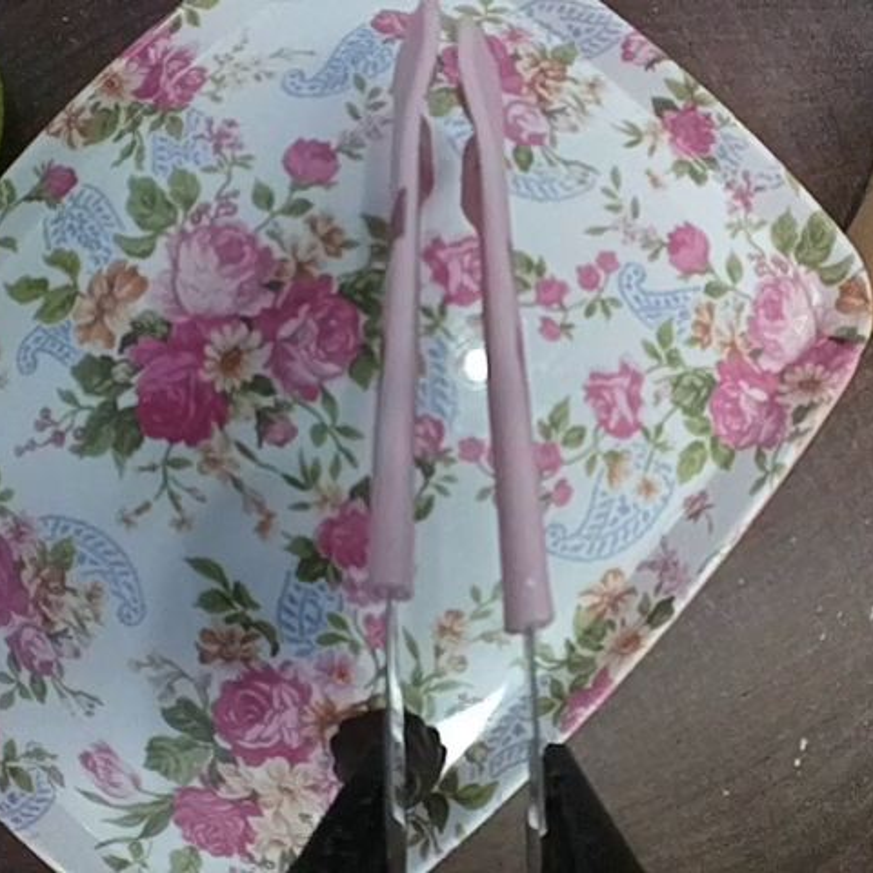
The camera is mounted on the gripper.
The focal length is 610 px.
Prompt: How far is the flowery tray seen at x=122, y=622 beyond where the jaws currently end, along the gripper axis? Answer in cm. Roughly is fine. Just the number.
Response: 5

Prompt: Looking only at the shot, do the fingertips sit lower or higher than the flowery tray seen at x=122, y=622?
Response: lower

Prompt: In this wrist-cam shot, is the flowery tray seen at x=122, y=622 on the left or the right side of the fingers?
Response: left

